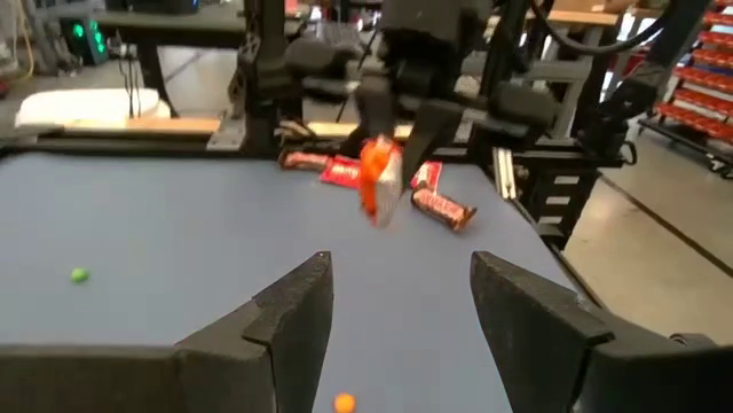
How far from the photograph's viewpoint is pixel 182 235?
0.415m

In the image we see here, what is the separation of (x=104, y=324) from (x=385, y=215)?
0.260 meters

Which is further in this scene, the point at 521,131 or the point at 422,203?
the point at 422,203

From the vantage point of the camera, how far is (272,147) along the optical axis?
1.922 feet

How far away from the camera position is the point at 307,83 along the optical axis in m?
0.279

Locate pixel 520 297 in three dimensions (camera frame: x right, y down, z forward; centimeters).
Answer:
(3.2, 1.8, 7.7)

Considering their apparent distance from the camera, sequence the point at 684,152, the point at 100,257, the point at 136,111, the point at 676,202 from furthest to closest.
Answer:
the point at 684,152 > the point at 676,202 > the point at 136,111 > the point at 100,257

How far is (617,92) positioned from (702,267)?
71.10 inches

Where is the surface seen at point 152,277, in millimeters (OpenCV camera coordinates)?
(-211, 65, 359)

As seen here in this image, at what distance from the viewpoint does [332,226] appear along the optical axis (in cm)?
45.1

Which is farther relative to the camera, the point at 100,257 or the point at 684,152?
the point at 684,152

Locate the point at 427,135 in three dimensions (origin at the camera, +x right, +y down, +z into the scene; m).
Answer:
(0.039, -0.050, 0.250)

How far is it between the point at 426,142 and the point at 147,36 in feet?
3.012

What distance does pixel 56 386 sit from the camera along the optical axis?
1.39 inches

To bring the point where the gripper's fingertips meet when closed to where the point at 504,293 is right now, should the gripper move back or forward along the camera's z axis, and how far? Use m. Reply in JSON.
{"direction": "back", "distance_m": 0.025}

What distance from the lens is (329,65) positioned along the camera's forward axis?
253 millimetres

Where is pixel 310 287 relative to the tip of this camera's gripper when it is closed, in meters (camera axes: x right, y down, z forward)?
(-0.023, -0.002, -0.029)

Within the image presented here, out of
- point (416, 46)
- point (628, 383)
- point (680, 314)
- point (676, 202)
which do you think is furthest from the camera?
point (676, 202)

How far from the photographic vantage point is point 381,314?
34.1 cm

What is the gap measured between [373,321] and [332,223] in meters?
0.159

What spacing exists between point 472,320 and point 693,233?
2.478m

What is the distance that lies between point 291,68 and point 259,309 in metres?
0.225

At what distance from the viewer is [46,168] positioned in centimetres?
51.6

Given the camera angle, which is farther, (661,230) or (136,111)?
(661,230)

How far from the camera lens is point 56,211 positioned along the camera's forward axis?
1.424 feet

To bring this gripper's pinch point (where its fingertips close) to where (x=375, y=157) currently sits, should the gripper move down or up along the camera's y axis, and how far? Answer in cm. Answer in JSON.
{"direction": "up", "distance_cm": 5.0}

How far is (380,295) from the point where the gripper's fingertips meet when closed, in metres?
0.260
